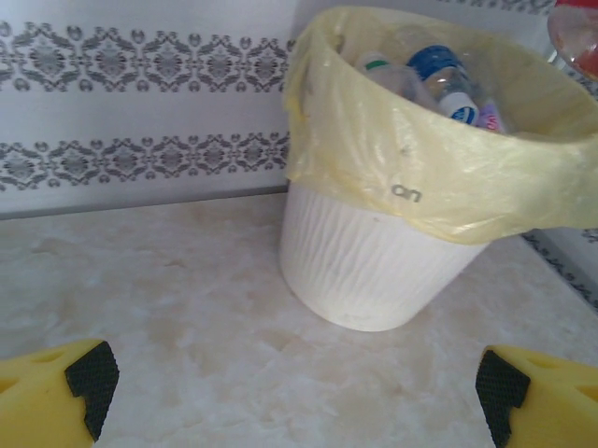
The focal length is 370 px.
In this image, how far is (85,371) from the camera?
0.268 ft

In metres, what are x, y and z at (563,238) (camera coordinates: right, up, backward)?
(0.494, -0.021, -0.662)

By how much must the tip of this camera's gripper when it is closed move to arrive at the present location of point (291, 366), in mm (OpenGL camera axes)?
(-2, -122, -319)

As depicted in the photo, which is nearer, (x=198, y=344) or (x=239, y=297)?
(x=198, y=344)

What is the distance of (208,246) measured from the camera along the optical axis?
0.506 meters

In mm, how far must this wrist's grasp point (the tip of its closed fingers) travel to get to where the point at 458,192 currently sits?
217

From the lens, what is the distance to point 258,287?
0.475 metres

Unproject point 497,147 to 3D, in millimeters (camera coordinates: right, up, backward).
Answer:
(132, 52, -235)

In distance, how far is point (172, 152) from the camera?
508 mm

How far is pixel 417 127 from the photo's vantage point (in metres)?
0.246

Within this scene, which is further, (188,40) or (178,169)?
(178,169)

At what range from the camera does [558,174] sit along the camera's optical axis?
25.2 cm

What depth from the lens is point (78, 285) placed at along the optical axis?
42.8 centimetres

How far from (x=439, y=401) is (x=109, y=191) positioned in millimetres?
501

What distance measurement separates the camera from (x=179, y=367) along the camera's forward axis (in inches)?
15.21

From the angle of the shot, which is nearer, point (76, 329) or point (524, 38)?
point (76, 329)

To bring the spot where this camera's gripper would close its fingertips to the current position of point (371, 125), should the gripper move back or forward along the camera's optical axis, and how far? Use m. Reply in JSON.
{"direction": "forward", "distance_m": 0.171}

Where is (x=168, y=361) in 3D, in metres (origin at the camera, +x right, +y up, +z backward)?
(-0.132, -0.143, -0.389)

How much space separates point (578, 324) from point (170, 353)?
57.7 cm

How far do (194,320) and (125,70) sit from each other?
295mm

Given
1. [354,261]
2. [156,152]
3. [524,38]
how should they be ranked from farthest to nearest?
[524,38] → [156,152] → [354,261]

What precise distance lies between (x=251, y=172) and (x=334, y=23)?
10.53 inches

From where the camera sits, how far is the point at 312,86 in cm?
31.2

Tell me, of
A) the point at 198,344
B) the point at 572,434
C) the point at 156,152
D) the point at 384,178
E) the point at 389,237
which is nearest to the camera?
the point at 572,434

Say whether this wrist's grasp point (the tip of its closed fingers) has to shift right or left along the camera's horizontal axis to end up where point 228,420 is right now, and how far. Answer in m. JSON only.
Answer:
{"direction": "left", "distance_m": 0.064}

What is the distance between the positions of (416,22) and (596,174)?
0.865ft

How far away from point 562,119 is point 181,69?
404mm
